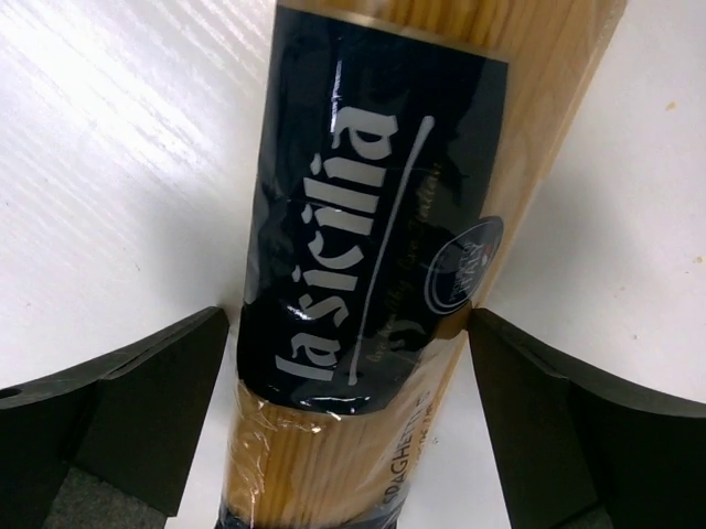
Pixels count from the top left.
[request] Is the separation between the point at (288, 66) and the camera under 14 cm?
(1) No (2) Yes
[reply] 2
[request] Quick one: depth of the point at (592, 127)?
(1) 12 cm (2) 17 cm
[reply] 1
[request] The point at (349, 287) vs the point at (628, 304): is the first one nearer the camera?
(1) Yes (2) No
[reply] 1
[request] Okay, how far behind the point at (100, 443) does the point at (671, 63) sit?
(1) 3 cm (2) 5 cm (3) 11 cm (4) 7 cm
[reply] 1
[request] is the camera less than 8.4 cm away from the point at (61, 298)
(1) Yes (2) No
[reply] 2
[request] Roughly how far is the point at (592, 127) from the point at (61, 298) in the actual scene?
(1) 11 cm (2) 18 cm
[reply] 2
